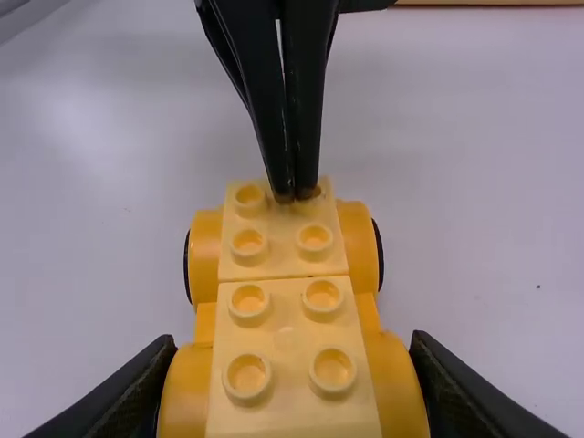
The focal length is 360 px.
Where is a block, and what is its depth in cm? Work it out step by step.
Position in the image: (290, 376)
Edges: (213, 356), (366, 356)
Span in the image = 366 - 213 = 153 px
True span ≈ 3.1 cm
Depth = focal length × true span / span in the image = 360 × 3.1 / 153 = 7.3 cm
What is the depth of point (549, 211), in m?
0.15
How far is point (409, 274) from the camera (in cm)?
13.2
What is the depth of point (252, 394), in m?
0.07
